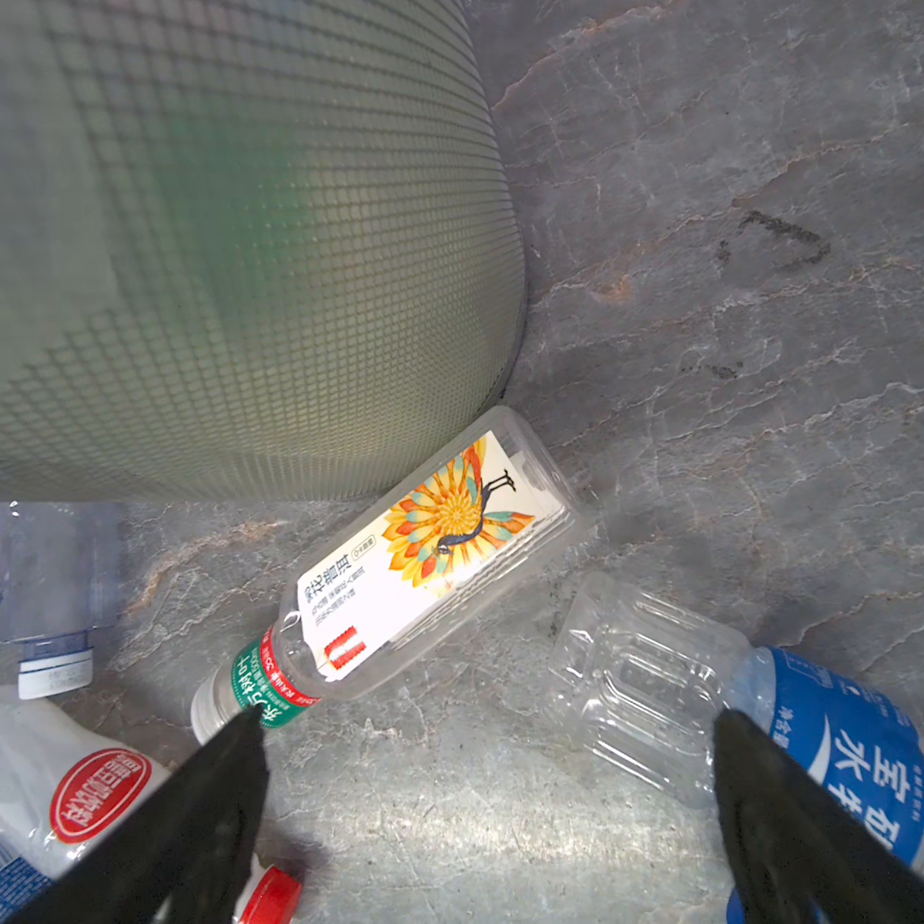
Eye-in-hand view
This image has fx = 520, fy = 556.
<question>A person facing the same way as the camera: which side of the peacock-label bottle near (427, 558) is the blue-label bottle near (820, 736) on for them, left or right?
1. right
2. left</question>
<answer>1</answer>
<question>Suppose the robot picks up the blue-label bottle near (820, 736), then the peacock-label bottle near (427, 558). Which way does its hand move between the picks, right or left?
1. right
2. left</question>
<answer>2</answer>
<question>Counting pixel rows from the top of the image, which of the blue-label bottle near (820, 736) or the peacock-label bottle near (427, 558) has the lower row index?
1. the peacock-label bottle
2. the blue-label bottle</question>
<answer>1</answer>
